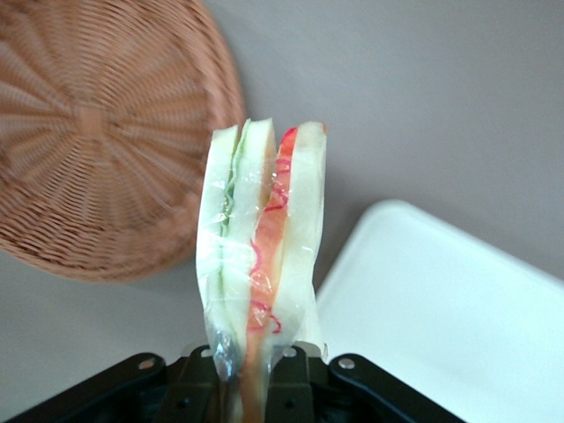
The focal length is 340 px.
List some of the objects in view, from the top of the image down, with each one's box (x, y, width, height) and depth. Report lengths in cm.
- brown wicker basket: [0, 0, 244, 282]; 31.5 cm
- white plastic tray: [317, 201, 247, 222]; 36.7 cm

